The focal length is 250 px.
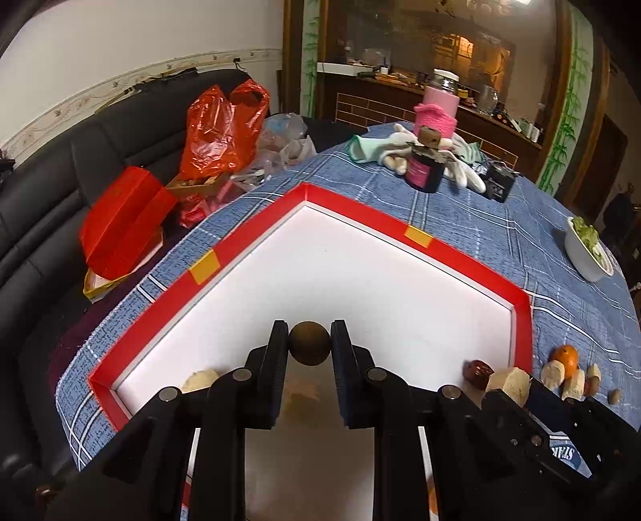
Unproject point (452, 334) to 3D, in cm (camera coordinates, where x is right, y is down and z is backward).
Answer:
(11.4, 5.7, -16.7)

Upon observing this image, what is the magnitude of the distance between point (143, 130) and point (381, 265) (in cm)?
100.8

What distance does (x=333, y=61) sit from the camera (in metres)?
1.023

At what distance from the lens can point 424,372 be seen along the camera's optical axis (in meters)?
0.147

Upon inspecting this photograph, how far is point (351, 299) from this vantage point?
0.609 feet

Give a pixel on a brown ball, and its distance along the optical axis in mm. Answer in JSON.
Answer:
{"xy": [309, 344], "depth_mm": 113}

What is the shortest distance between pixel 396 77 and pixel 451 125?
0.884m

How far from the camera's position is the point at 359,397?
7.2 cm

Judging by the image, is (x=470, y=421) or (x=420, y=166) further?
(x=420, y=166)

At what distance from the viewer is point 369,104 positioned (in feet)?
3.369

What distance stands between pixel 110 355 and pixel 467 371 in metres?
0.245

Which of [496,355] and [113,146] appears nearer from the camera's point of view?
[496,355]

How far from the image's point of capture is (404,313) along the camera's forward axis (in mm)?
179

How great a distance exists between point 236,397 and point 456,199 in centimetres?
38.1

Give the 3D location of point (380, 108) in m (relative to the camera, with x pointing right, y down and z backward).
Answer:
(0.354, -0.758, -1.007)

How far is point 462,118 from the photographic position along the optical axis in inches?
32.01

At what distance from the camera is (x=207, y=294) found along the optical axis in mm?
181

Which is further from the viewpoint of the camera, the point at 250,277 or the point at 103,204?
the point at 103,204
